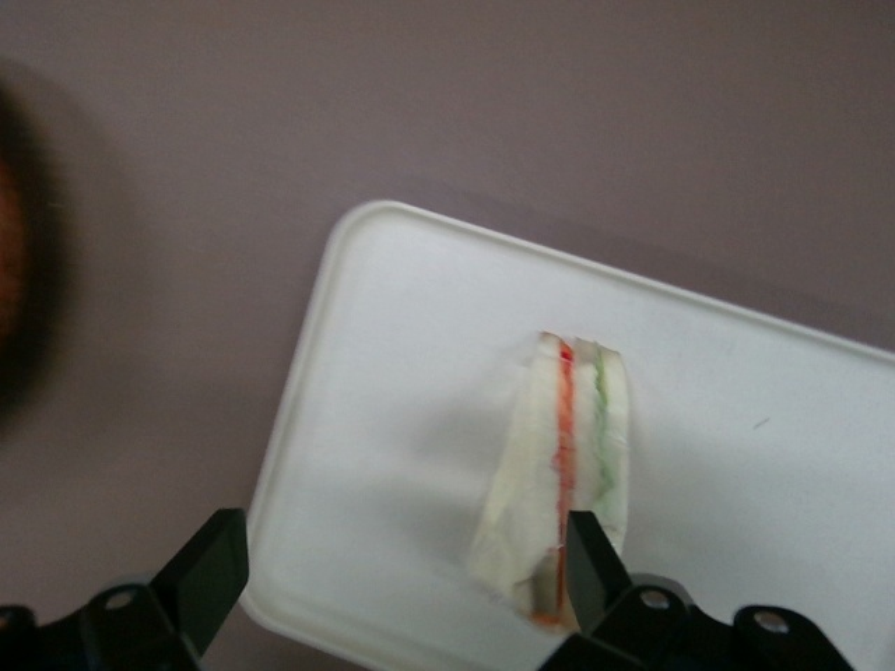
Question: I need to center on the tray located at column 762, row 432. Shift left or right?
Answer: right

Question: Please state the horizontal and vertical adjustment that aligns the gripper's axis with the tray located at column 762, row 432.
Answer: right 18.9 cm, down 2.2 cm

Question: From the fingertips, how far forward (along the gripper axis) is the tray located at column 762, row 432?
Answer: 13.8 cm

